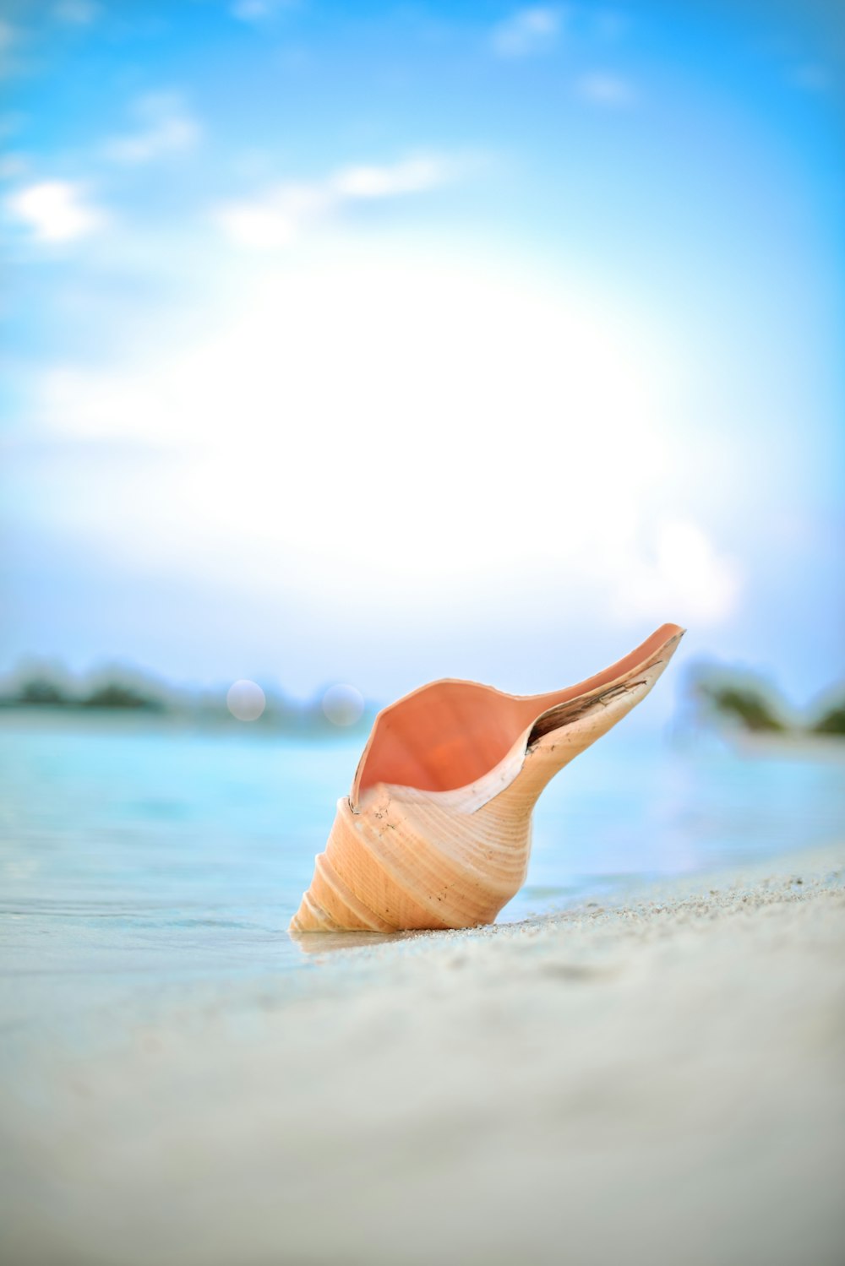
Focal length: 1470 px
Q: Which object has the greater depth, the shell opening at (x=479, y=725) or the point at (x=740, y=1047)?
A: Measured from the camera, the farther of the shell opening at (x=479, y=725) and the point at (x=740, y=1047) is the shell opening at (x=479, y=725).
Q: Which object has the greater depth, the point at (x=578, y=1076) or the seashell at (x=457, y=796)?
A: Measured from the camera, the farther of the point at (x=578, y=1076) and the seashell at (x=457, y=796) is the seashell at (x=457, y=796).
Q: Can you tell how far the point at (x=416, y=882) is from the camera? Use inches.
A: The distance from the camera to the point at (x=416, y=882) is 14.9 inches.
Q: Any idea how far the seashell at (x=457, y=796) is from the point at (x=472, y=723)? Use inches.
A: The actual distance between the seashell at (x=457, y=796) and the point at (x=472, y=723) is close to 1.3 inches.
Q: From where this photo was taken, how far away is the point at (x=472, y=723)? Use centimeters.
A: The point at (x=472, y=723) is at a depth of 42.7 centimeters.
